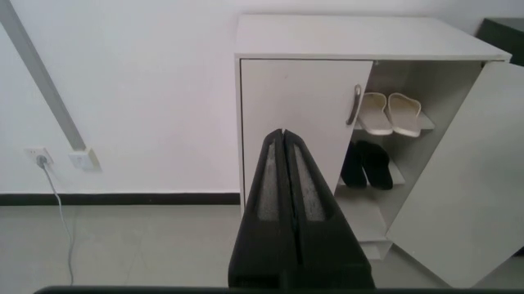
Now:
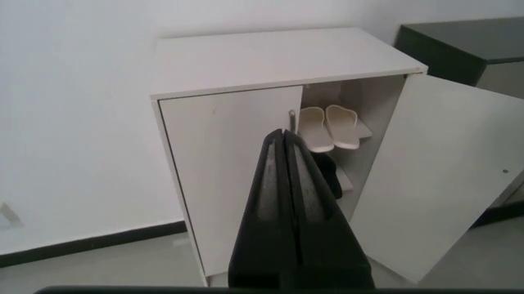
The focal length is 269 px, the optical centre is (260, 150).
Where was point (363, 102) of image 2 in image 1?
[429, 93]
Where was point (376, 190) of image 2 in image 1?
[430, 185]
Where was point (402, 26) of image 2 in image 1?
[485, 19]
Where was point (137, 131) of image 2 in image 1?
[206, 100]
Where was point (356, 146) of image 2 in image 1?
[417, 134]
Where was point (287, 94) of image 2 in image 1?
[357, 68]
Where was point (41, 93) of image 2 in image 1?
[136, 55]
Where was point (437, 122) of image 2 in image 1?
[513, 116]
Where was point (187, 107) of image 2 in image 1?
[264, 69]
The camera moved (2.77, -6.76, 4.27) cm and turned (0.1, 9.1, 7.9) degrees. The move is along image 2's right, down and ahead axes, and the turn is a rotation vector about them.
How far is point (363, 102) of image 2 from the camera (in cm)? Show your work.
Match in image 1: (429, 93)
Lens distortion: small
Without the rotation = (429, 93) rotated by (-0.1, -9.1, -7.9) degrees = (366, 80)
Disparity in y = 80 - 102 = -22 px
Pixels from centre = 80 - 150 = -70 px
Depth = (focal length * move down - pixels from centre * move ahead) / disparity = (269 * (-6.76) - (-70) * 4.27) / (-22) = (-1818.44 - (-298.9)) / (-22) = -1519.54 / (-22) = 69.1 cm
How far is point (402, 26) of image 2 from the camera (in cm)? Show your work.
Match in image 1: (485, 19)
Lens distortion: small
Without the rotation = (485, 19) rotated by (-0.1, -9.1, -7.9) degrees = (403, 9)
Disparity in y = 9 - 26 = -17 px
Pixels from centre = 9 - 150 = -141 px
Depth = (focal length * move down - pixels from centre * move ahead) / disparity = (269 * (-6.76) - (-141) * 4.27) / (-17) = (-1818.44 - (-602.07)) / (-17) = -1216.37 / (-17) = 71.6 cm
